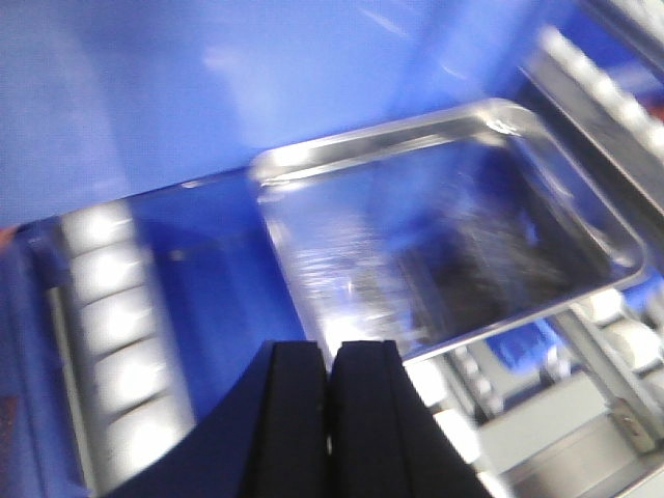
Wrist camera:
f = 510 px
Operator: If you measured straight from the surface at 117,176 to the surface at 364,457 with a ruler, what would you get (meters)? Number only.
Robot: 0.281
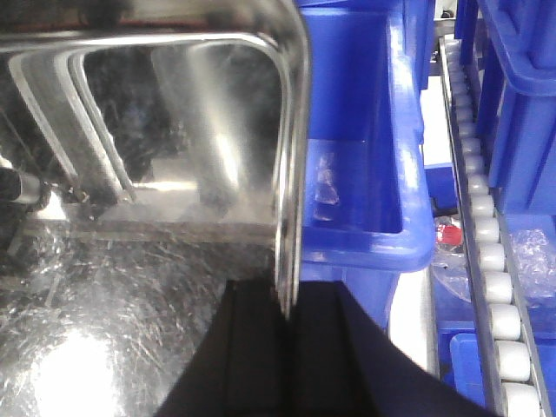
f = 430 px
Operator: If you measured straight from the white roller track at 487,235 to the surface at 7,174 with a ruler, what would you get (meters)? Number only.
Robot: 0.428
